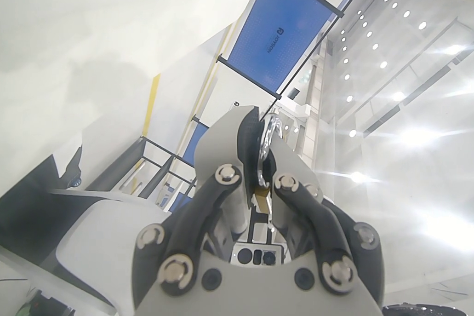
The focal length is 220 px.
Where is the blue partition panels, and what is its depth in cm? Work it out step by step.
Pixel: (282, 37)
Endpoints: (249, 13), (303, 53)
Apparent size = √((303 - 249)² + (53 - 13)²) = 67 px
Physical size ≈ 90.5 cm
Distance = focal length · physical size / apparent size = 220 · 90.5 / 67 = 297.2 cm
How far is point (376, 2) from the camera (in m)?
7.915
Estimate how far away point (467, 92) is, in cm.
474.2
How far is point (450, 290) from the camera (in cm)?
358.7
